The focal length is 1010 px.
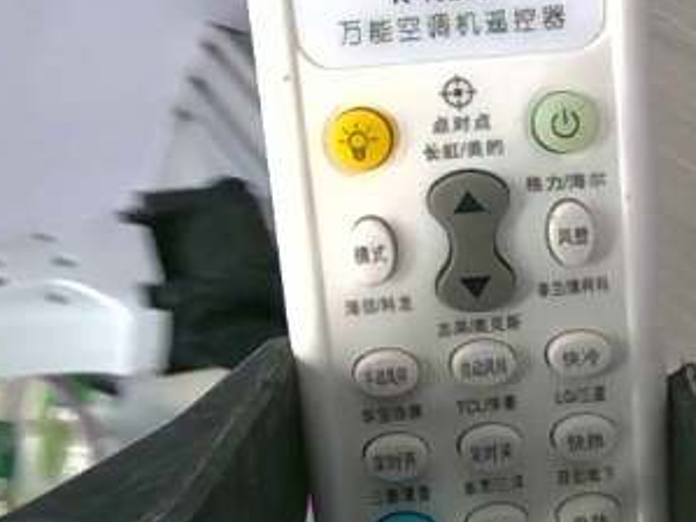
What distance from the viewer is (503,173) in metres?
0.12

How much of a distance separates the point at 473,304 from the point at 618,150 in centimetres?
2.7

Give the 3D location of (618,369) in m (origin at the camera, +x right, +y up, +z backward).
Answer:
(0.035, -0.014, -0.128)

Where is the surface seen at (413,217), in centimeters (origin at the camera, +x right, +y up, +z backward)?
(0.9, 0.5, -12.7)

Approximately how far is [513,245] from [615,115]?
0.82 inches

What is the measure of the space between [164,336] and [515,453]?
34.8 centimetres

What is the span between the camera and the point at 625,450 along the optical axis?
0.427 feet

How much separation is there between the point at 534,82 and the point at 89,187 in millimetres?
739

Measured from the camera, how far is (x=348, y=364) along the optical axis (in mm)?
131

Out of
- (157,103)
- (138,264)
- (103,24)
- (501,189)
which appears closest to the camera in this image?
(501,189)

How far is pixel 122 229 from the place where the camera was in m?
0.48

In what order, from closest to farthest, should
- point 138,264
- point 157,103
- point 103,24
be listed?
point 138,264, point 103,24, point 157,103

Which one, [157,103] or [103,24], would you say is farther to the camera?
[157,103]

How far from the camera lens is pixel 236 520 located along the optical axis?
10.4cm

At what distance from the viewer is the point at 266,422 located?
0.388 feet

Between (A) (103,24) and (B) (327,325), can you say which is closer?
(B) (327,325)

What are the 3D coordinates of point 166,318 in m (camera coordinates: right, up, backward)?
(-0.077, -0.025, -0.459)

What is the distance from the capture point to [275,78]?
126mm

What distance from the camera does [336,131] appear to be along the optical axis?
125 millimetres

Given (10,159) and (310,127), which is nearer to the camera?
(310,127)

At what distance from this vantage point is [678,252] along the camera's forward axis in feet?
1.38

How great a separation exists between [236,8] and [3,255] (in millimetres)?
399
